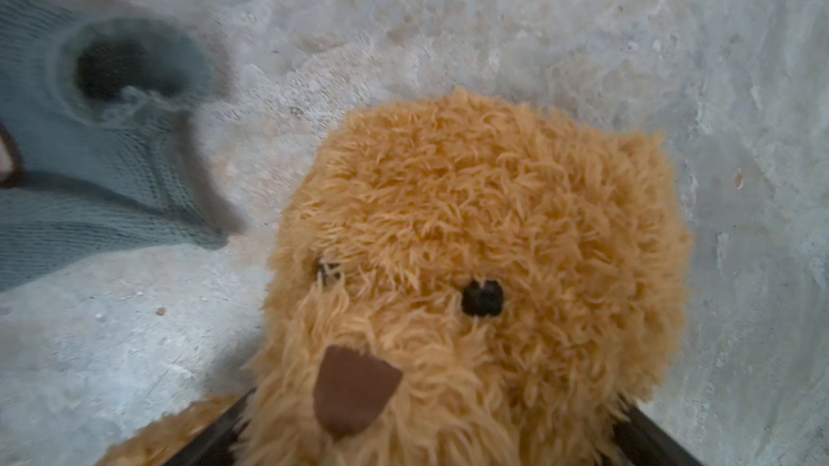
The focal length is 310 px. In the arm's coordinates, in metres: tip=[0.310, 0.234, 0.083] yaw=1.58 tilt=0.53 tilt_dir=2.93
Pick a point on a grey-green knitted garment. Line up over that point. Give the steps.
Grey-green knitted garment: at (103, 83)
Where the gripper would land: (406, 328)
Offset right in the picture ~ -0.118 m
Offset up in the picture ~ 0.101 m
Picture right, in the arm's axes = (cos(yaw), sin(yaw)) = (cos(1.58), sin(1.58)) = (-0.009, 1.000)
Picture up, in the arm's axes = (-sin(yaw), cos(yaw)) = (-1.000, -0.009)
Move = offset right * picture right + offset up * picture up = -0.118 * (-0.009, 1.000) + 0.101 * (-1.000, -0.009) = (-0.100, -0.119) m
Goal = tip + move = (0.310, 0.234) + (-0.100, -0.119) = (0.210, 0.115) m
Distance to move = sqrt((-0.100)**2 + (-0.119)**2) = 0.155 m
Lined up before the move (within 0.02 m)? 0.155 >= 0.02, so no
